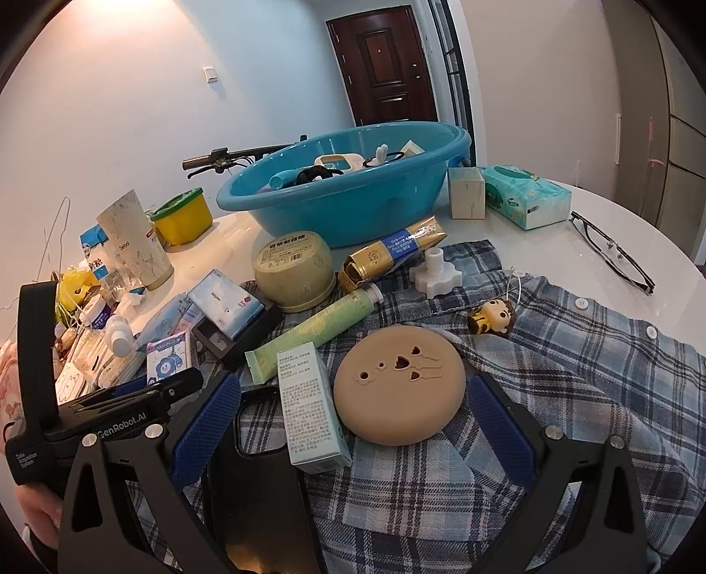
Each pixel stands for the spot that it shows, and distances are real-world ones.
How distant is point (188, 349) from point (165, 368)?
0.094 ft

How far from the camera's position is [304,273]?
0.216m

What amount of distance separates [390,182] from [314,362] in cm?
16.7

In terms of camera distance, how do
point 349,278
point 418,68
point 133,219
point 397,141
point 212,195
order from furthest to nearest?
point 418,68
point 212,195
point 397,141
point 133,219
point 349,278

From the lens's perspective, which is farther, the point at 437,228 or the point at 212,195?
the point at 212,195

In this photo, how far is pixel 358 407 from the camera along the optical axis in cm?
14.6

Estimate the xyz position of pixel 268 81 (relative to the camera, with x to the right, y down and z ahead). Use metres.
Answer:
(-0.563, -1.455, 1.362)

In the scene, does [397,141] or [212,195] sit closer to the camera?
[397,141]

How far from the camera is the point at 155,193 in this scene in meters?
0.753

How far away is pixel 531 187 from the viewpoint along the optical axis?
0.789ft

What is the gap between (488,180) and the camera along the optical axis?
0.285 metres

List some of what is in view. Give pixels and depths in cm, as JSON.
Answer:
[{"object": "tan round disc", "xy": [399, 380], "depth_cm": 15.5}, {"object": "pale upright box", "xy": [308, 411], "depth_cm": 13.9}, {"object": "green tissue box", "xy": [524, 197], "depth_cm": 23.4}, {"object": "blue basin", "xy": [343, 206], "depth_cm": 23.7}]

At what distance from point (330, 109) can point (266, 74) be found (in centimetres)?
129.1

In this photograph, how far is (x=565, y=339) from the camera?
14.9 cm

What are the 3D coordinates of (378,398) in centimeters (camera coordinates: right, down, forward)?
(1.6, 5.9, 14.7)

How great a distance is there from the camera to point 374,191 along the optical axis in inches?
9.07

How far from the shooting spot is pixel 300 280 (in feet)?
0.712

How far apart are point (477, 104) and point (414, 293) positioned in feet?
4.814
